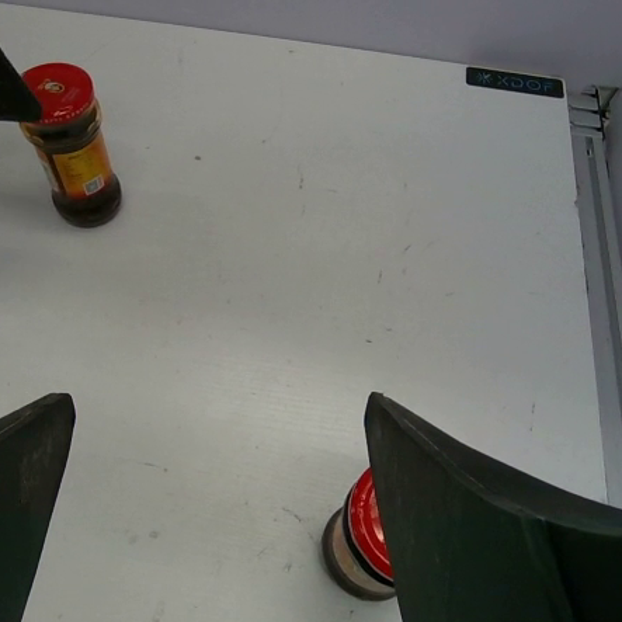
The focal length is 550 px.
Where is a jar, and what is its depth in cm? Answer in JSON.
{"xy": [66, 136], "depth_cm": 43.6}
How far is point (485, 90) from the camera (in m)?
0.62
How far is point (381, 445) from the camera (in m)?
0.14
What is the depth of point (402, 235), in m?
0.53
